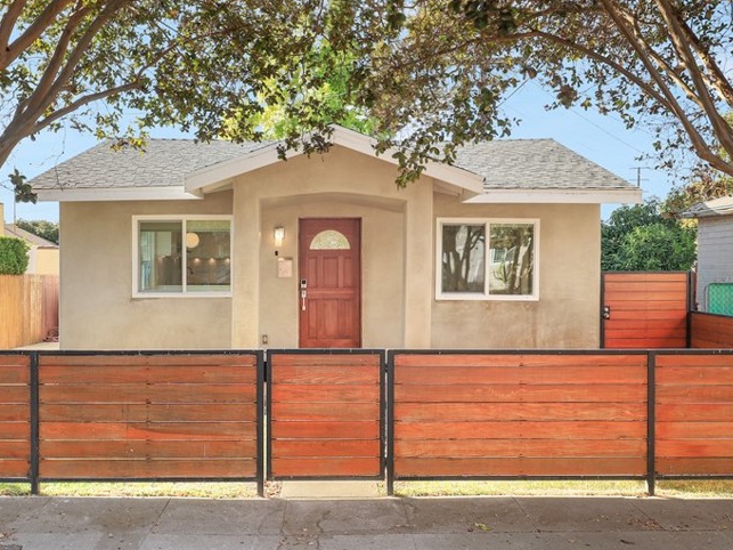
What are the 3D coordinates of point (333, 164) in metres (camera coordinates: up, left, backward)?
(1.58, 0.48, -9.34)

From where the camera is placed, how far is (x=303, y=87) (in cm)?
566

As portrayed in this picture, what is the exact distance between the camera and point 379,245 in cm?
1060

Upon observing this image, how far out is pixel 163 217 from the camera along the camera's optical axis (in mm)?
10272

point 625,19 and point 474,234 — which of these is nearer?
point 625,19

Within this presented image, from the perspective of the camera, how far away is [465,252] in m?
10.8

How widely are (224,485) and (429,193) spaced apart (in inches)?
202

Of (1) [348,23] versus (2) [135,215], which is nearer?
(1) [348,23]

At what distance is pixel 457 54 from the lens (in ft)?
18.2

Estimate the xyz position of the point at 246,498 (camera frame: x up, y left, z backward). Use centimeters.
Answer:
(-189, 102, -550)

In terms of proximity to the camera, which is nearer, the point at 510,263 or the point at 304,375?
the point at 304,375

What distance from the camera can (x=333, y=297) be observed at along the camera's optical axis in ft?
34.9

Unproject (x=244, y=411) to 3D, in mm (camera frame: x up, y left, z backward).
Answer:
(-1140, 1026, -5424)

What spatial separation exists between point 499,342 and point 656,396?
491cm

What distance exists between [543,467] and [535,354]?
96 cm

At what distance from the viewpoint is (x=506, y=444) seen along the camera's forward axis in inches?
220

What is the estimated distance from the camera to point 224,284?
1040 cm

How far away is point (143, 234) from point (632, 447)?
7723 mm

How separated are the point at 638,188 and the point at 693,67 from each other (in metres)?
5.89

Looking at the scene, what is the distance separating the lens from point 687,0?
5565 mm

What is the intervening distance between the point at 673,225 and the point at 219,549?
68.0ft
